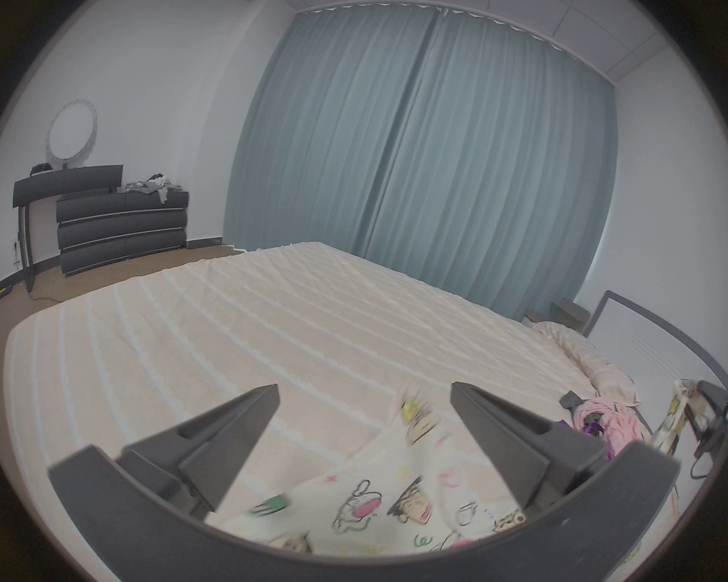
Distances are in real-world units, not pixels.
straight-line distance the point at column 258, row 166 to the point at column 182, row 273 ... 158.6 centimeters.
the point at column 190, row 244 depth from viewpoint ... 153.4 centimeters.
camera depth of the point at column 182, row 273 ... 44.1 centimeters.
depth of the point at column 497, row 139 ... 95.4 centimeters.
